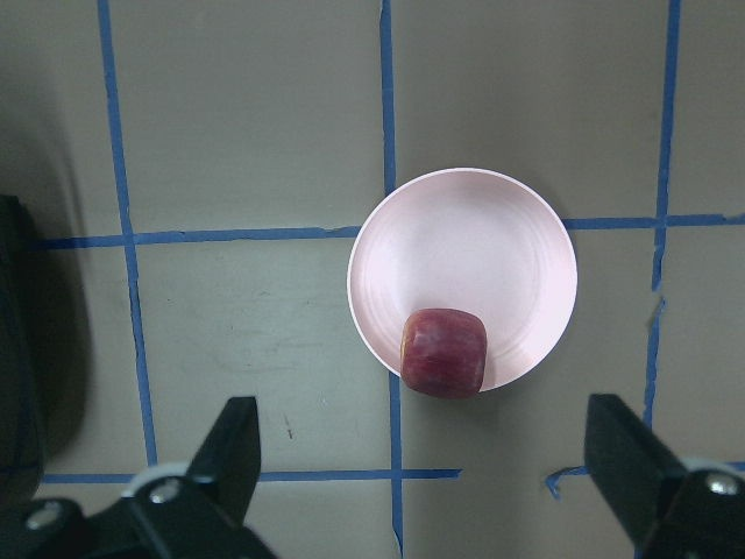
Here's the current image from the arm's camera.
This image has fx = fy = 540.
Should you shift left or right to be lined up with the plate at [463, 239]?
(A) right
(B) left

(A)

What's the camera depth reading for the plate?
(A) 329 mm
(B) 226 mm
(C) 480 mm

(C)

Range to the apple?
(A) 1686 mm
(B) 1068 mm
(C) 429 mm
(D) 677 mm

(C)

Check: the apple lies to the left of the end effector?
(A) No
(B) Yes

(A)

